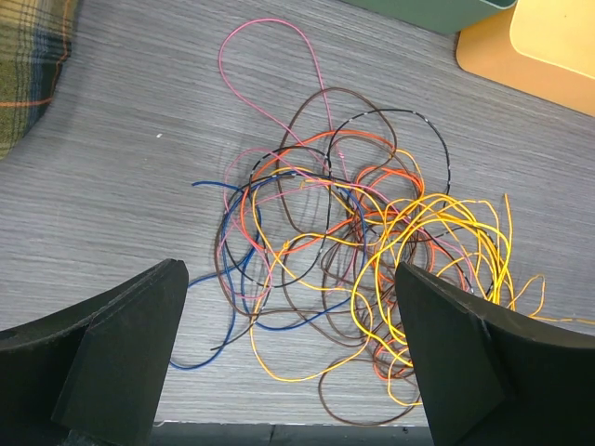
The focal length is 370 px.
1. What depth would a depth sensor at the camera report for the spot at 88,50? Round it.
9in
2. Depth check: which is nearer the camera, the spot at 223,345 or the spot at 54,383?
the spot at 54,383
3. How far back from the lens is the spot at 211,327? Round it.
11in
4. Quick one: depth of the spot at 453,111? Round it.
12in
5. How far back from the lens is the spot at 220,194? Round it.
11in
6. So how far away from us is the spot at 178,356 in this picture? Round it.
11in
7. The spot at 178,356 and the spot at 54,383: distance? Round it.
9in
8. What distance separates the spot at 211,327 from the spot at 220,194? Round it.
4in
